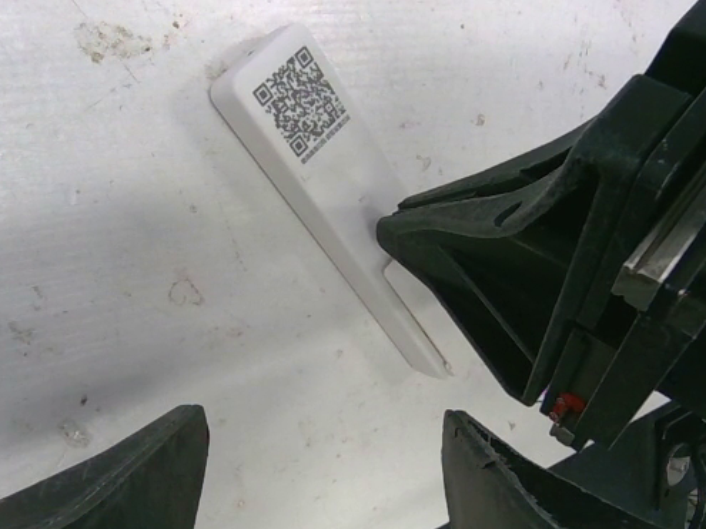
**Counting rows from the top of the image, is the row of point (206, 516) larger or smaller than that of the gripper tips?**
Larger

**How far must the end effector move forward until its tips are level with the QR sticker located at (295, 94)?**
Roughly 108 millimeters

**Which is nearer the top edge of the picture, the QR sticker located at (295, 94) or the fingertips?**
The QR sticker located at (295, 94)

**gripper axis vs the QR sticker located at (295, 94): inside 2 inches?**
Yes

